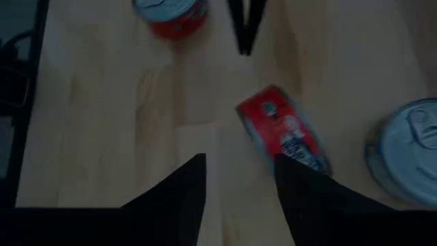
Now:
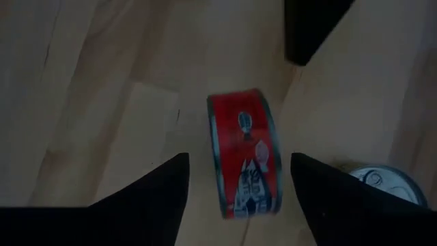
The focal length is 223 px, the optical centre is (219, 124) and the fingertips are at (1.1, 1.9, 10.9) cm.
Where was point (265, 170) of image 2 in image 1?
[301, 135]
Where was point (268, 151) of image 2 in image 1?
[295, 119]
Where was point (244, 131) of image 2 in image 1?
[271, 114]
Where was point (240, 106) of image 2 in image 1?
[261, 100]
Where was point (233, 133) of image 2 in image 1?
[263, 120]
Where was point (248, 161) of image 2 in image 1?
[284, 135]
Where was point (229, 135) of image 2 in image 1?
[260, 122]
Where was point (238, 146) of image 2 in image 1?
[271, 127]
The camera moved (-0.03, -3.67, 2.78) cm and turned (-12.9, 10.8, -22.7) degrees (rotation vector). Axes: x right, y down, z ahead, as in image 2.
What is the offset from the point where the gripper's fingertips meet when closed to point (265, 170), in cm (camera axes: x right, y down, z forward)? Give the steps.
In image 1: (301, 135)
Lens distortion: small
Without the rotation = (301, 135) rotated by (12.9, -10.8, 22.7) degrees = (256, 108)
Shift in y = 108 - 170 = -62 px
Pixels from centre = 108 - 124 = -16 px
Depth = (focal length · move down - pixels from centre · move ahead) / shift = (223 · (-3.67) - (-16) · 2.78) / (-62) = (-818.41 - (-44.48)) / (-62) = -773.93 / (-62) = 12.5 cm
Right of the camera = (x - centre x) · depth / focal length = (265 - 219) · 12.5 / 223 = 2.6 cm
Down from the camera = (y - centre y) · depth / focal length = (170 - 124) · 12.5 / 223 = 2.6 cm
From the fingertips = (right, down, depth) - fingertips = (2.6, 2.6, 12.5) - (1.1, 1.9, 10.9) = (1.5, 0.7, 1.6) cm
If I closed now, would that point be between the fingertips? maybe
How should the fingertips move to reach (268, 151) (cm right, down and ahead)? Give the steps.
In image 1: (295, 119)
Lens distortion: small
Without the rotation = (295, 119) rotated by (12.9, -10.8, 22.7) degrees = (258, 91)
Shift in y = 91 - 151 = -60 px
Pixels from centre = 91 - 124 = -33 px
Depth = (focal length · move down - pixels from centre · move ahead) / shift = (223 · (-3.67) - (-33) · 2.78) / (-60) = (-818.41 - (-91.74)) / (-60) = -726.67 / (-60) = 12.1 cm
Right of the camera = (x - centre x) · depth / focal length = (268 - 219) · 12.1 / 223 = 2.7 cm
Down from the camera = (y - centre y) · depth / focal length = (151 - 124) · 12.1 / 223 = 1.5 cm
From the fingertips = (right, down, depth) - fingertips = (2.7, 1.5, 12.1) - (1.1, 1.9, 10.9) = (1.6, -0.4, 1.2) cm
If I closed now, would that point be between the fingertips? maybe
